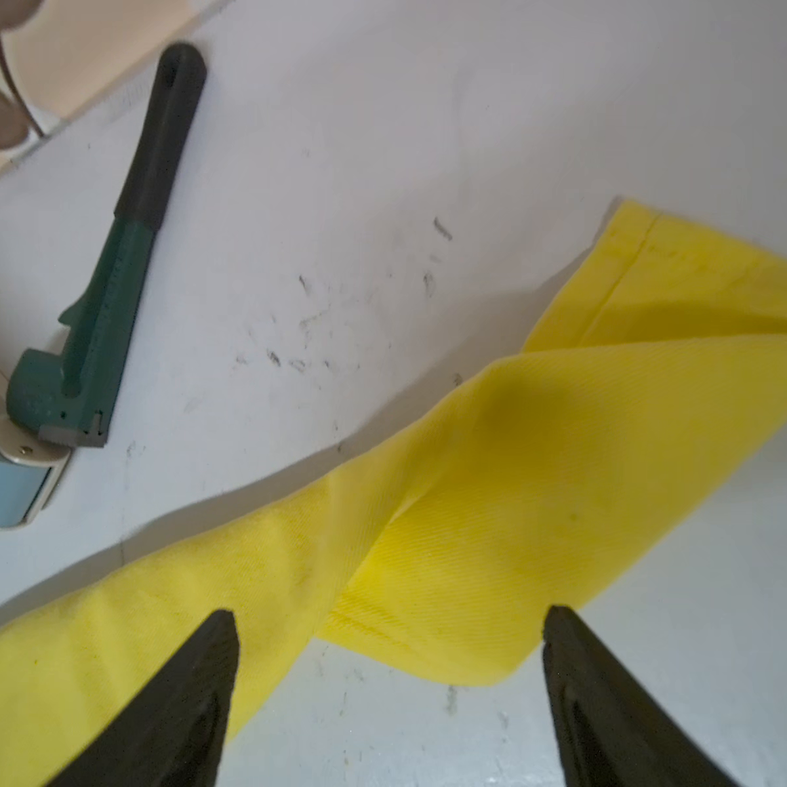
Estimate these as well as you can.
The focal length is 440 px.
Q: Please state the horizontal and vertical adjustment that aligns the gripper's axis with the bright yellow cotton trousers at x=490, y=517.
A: 40 mm to the right; 27 mm down
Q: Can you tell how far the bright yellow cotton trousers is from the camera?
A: 166 mm
